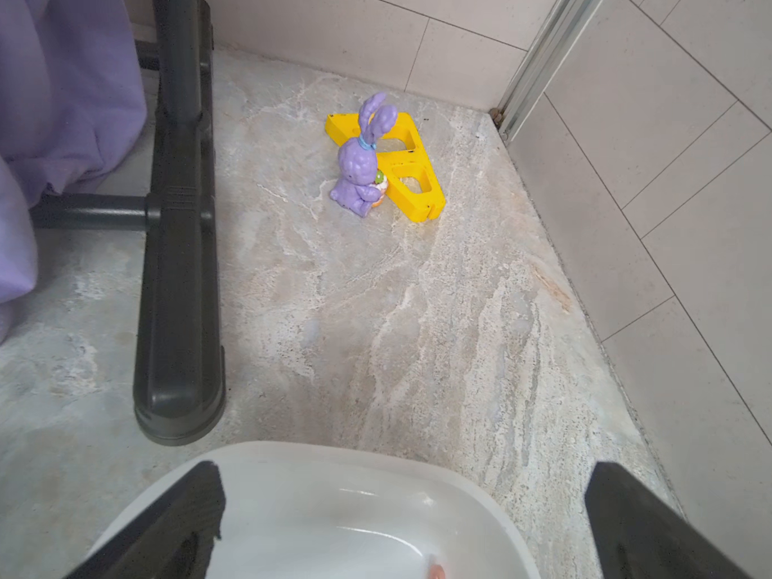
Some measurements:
- lateral correction for the purple rabbit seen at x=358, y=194: Left.
- the yellow toy sideways correction: Right 1.4 centimetres.
- forward reach from the fingertips to the purple rabbit: 23.9 centimetres.
